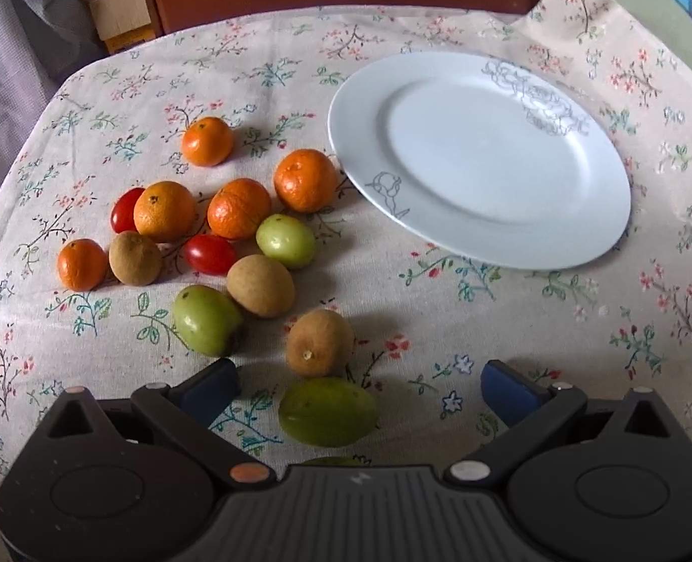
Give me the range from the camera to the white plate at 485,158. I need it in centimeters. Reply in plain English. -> The white plate at 485,158 has a depth from the camera of 21.1 centimeters.
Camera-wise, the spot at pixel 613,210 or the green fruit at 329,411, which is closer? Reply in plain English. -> Looking at the spot at pixel 613,210 and the green fruit at 329,411, the camera sits closer to the green fruit at 329,411.
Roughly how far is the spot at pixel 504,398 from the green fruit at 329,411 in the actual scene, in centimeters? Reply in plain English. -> Going straight from the spot at pixel 504,398 to the green fruit at 329,411 covers 6.0 centimeters.
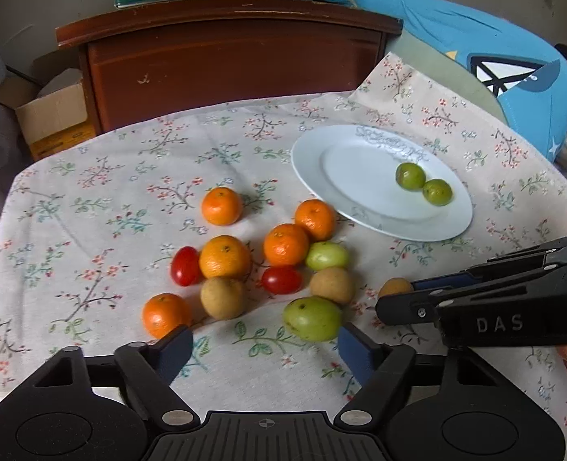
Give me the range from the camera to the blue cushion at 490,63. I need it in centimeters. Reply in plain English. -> The blue cushion at 490,63 has a depth from the camera of 29.2 centimeters.
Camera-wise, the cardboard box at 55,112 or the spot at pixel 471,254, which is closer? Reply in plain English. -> Looking at the cardboard box at 55,112 and the spot at pixel 471,254, the camera sits closer to the spot at pixel 471,254.
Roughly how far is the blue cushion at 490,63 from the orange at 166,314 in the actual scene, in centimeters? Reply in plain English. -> Going straight from the blue cushion at 490,63 to the orange at 166,314 covers 46.2 centimeters.
